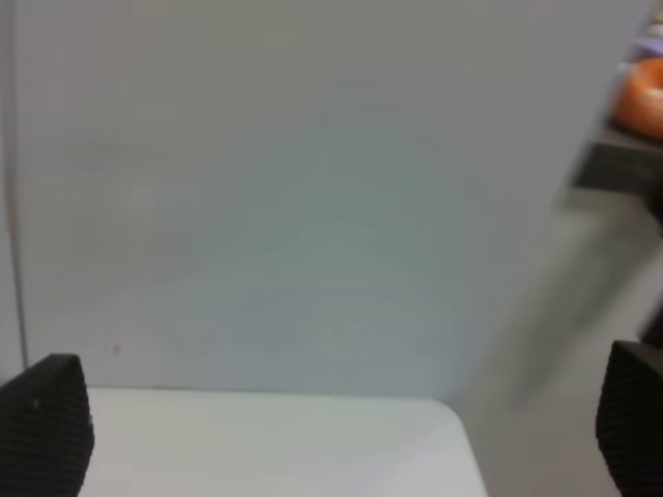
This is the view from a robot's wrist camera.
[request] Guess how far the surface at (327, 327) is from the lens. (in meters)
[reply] ~0.533 m.
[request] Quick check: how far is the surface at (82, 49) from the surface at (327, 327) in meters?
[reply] ~0.286 m.
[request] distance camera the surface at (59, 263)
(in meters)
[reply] ~0.464 m.
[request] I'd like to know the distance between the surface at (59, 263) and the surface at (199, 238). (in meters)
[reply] ~0.105 m.
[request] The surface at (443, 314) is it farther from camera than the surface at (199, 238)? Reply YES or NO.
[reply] YES.
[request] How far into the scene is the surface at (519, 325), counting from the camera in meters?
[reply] ~0.614 m.
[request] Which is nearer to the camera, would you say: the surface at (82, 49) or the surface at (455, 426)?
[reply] The surface at (82, 49).
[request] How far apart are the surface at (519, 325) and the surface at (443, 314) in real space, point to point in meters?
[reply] ~0.122 m.
